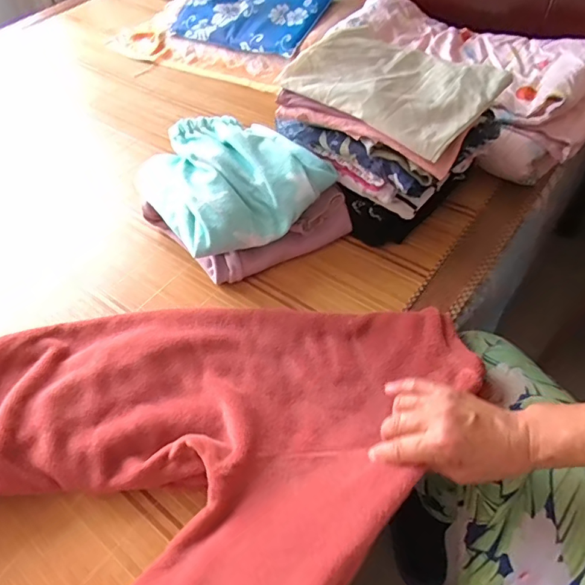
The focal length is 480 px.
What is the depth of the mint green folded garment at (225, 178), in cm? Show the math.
Edge pixels: (301, 145), (193, 258)
Actual size ≈ 23.3 cm
Size in pixels = √((301 − 193)² + (258 − 145)²) = 156 px
Distance = focal length × actual size / size in pixels = 480 × 23.3 / 156 = 71.7 cm
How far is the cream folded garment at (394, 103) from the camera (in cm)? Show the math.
Edge pixels: (280, 85), (511, 74)
Actual size ≈ 31.3 cm
Size in pixels = √((511 − 280)² + (85 − 74)²) = 231 px
Distance = focal length × actual size / size in pixels = 480 × 31.3 / 231 = 65.0 cm
